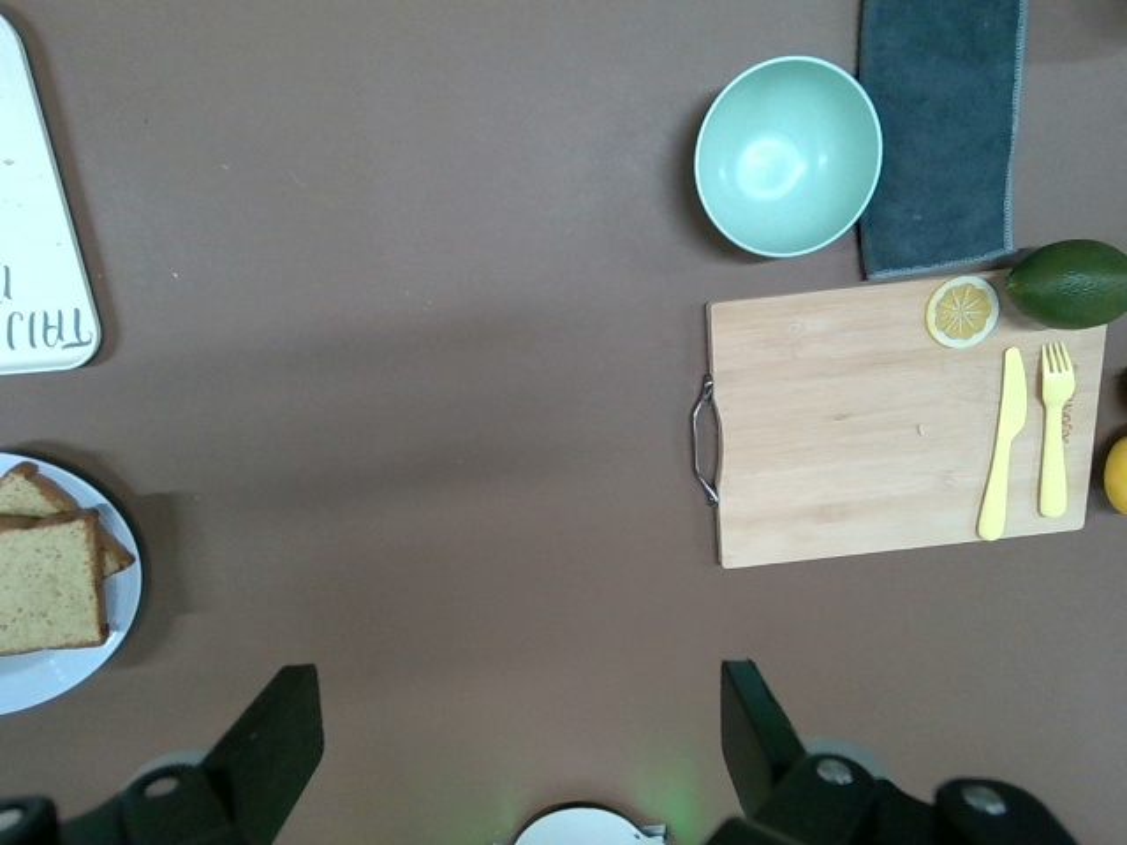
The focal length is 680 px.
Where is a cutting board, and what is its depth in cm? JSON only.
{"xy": [858, 423], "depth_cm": 57.4}
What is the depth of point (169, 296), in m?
0.542
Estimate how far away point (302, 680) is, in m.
0.141
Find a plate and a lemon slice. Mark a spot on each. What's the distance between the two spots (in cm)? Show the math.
Plate: at (32, 678), depth: about 61.2 cm
Lemon slice: at (964, 308), depth: about 54.6 cm
Offset in the image plane: about 86.8 cm
Depth offset = 61.2 - 54.6 = 6.6 cm
Distance = sqrt(offset in the image plane^2 + depth offset^2) = sqrt(86.8^2 + 6.6^2) = 87.1 cm
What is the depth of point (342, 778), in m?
0.674
